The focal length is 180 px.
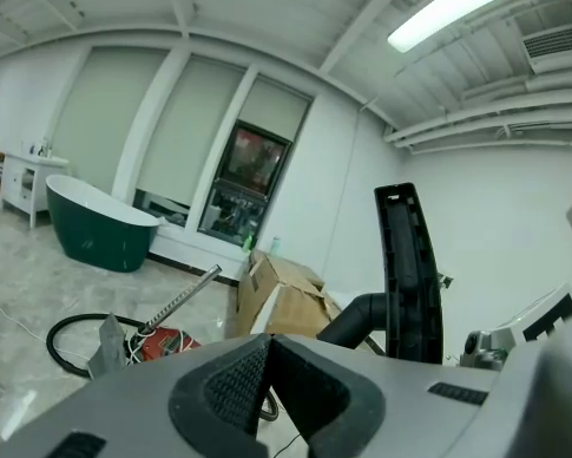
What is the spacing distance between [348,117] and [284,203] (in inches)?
54.48

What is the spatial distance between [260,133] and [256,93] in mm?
509

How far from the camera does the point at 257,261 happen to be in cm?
145.4

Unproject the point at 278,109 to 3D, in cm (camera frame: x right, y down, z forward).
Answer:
(-6.5, -147.2, 199.5)

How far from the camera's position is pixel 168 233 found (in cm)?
170.9

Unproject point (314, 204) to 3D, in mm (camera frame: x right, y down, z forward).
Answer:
(326, -280, 2049)

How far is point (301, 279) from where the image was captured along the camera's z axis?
43.94 inches

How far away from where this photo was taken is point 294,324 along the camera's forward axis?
3.019ft

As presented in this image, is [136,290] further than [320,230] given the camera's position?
No

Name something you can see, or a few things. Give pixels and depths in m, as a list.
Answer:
- red vacuum cleaner [164, 345]: 0.449 m
- vacuum wand [183, 296]: 0.505 m

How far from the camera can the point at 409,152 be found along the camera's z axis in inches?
88.53

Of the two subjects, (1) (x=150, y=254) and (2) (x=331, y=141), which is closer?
(1) (x=150, y=254)

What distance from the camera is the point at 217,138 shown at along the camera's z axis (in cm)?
174.3

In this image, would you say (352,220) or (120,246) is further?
(352,220)

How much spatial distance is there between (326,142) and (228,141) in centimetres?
114.9

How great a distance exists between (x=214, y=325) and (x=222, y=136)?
1.849 meters

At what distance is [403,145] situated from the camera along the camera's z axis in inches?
83.92

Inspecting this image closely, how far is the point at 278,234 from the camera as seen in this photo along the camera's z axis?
1.990 metres
